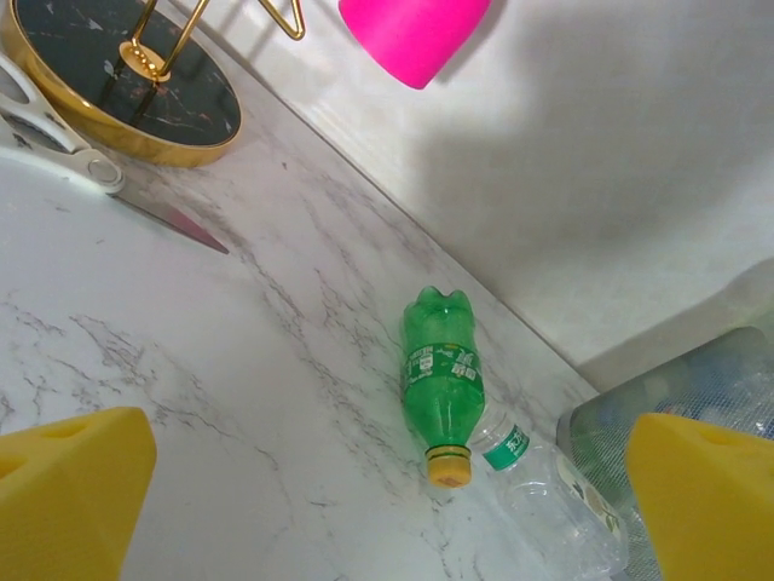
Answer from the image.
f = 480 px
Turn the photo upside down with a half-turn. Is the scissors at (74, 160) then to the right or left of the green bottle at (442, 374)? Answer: right
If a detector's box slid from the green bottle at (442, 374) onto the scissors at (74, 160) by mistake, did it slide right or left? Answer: left
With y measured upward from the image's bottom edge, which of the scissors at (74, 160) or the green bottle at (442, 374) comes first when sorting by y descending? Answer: the scissors
